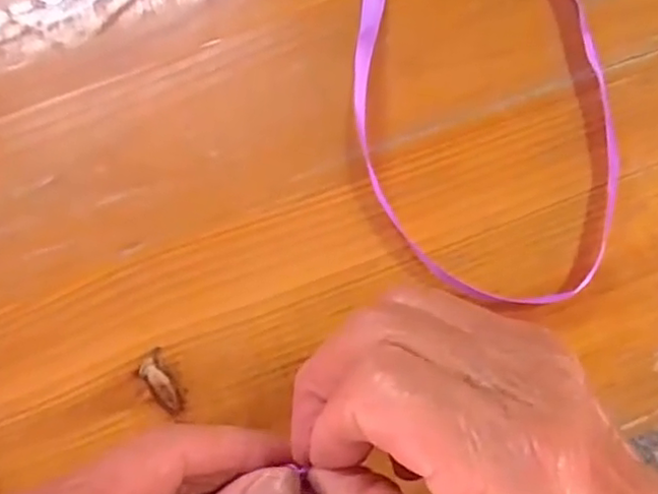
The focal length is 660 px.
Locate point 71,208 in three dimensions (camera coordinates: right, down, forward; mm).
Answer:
(-105, -16, 297)

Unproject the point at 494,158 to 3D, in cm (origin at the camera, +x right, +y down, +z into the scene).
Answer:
(7.1, -3.8, 27.5)

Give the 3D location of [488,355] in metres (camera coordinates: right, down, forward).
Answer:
(0.039, 0.026, 0.156)

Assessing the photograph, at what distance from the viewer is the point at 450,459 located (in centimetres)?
13.6

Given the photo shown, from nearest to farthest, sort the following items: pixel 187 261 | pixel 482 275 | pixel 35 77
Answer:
1. pixel 482 275
2. pixel 187 261
3. pixel 35 77

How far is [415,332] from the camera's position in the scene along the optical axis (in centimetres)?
16.1

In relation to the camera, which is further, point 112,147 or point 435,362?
point 112,147

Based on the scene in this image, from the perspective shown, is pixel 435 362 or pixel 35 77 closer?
pixel 435 362

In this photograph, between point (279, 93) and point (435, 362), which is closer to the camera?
point (435, 362)

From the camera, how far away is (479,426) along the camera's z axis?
0.136m

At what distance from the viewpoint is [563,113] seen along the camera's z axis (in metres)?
0.272

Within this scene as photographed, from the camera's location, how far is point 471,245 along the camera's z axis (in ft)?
0.875

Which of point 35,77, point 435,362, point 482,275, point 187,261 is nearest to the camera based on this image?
point 435,362

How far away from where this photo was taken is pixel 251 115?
0.298m

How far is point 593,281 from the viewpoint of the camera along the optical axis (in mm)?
253

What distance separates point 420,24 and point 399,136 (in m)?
0.054

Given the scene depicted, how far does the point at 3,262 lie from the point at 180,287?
7.3cm

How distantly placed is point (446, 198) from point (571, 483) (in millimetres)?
159

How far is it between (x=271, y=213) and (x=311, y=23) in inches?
3.53

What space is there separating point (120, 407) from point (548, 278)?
0.579 ft

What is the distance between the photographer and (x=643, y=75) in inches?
10.57

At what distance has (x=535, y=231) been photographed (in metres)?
0.263

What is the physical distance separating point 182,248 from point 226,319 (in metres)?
0.037
